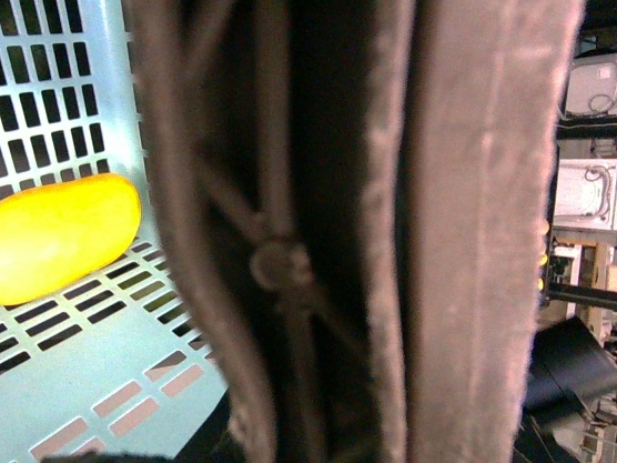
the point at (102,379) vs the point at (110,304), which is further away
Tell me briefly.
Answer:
Looks like the point at (110,304).
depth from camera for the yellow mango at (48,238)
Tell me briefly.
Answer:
I'd say 9.9 inches.
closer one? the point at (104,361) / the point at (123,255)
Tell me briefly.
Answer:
The point at (104,361) is nearer.
